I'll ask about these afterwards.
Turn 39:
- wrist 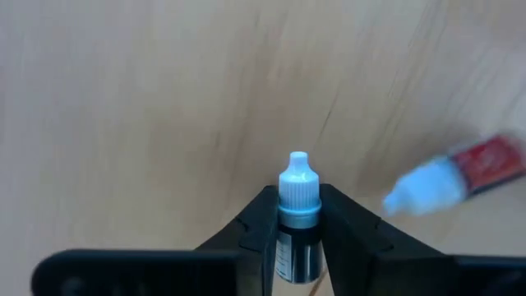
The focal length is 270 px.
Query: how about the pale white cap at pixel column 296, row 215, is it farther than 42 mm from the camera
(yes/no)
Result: Yes
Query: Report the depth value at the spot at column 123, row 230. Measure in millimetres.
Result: 118 mm
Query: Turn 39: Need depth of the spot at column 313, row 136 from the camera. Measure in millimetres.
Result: 110 mm
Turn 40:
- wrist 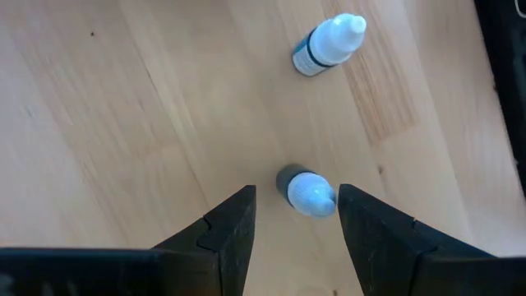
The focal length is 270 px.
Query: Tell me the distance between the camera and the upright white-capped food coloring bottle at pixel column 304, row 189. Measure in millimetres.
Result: 120 mm
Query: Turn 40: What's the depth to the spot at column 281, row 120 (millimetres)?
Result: 142 mm
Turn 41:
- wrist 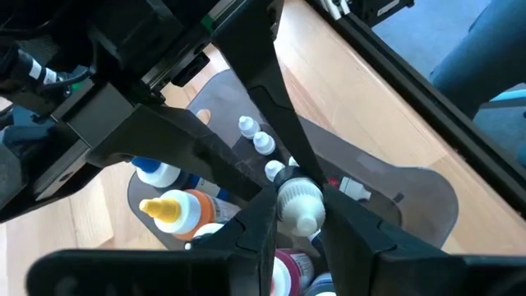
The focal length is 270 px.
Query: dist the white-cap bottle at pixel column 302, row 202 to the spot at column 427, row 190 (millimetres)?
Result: 193 mm
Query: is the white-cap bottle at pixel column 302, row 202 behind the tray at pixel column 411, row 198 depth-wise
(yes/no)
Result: No
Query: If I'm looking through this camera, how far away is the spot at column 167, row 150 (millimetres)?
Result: 114 mm
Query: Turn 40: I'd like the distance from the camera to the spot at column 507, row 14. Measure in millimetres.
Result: 160 mm
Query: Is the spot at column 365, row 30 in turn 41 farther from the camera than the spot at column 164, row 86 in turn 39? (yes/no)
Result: Yes
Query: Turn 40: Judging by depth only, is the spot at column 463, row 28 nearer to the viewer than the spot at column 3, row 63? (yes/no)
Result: No
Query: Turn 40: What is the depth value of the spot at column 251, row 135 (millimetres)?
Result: 140 mm
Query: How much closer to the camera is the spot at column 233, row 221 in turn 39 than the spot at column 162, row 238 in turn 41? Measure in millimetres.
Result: 202 mm
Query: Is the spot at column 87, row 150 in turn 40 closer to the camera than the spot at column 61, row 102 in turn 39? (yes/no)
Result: No
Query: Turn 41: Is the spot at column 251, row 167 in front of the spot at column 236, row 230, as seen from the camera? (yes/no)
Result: No
